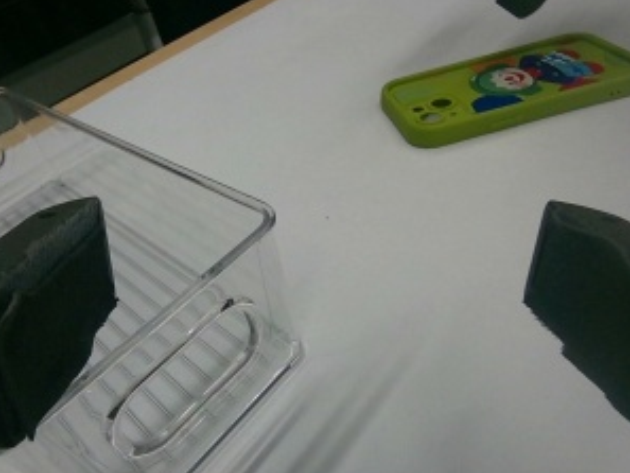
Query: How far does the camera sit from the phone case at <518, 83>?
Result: 30.5 centimeters
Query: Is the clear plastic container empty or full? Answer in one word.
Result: Empty
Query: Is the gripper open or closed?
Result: It is open.
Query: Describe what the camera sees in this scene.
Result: A clear plastic container with a ribbed bottom and a green phone case with a colourful cartoon print are on a white surface. Dark gripper fingers show at the left and right edges of the view. The background at the top left is dark, beyond the tan edge of the table.
